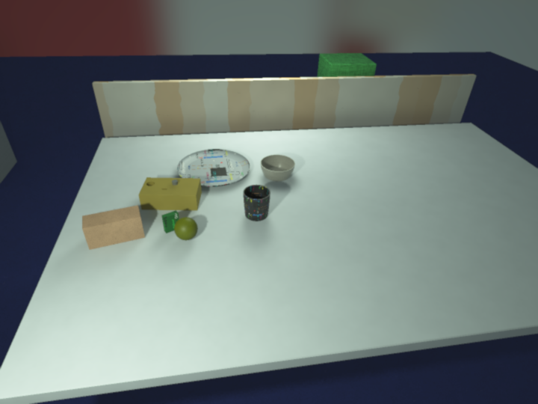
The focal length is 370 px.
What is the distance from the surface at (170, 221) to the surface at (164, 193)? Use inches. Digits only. 4.1
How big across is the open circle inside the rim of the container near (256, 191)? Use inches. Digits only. 2.6
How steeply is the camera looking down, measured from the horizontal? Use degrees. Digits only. 35
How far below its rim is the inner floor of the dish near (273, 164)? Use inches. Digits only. 1.5
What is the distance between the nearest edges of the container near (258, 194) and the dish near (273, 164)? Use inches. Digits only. 5.2
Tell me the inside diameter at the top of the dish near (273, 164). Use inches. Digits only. 4.1
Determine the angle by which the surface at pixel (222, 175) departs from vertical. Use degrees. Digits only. 90
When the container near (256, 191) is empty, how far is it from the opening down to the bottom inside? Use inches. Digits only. 2.6
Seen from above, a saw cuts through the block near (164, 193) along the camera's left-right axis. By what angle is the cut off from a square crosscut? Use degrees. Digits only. 88
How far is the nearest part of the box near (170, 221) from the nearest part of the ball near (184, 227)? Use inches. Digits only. 0.5
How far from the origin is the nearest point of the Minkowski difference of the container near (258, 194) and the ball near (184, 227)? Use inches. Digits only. 5.4
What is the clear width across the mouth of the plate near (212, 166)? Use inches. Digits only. 9.0
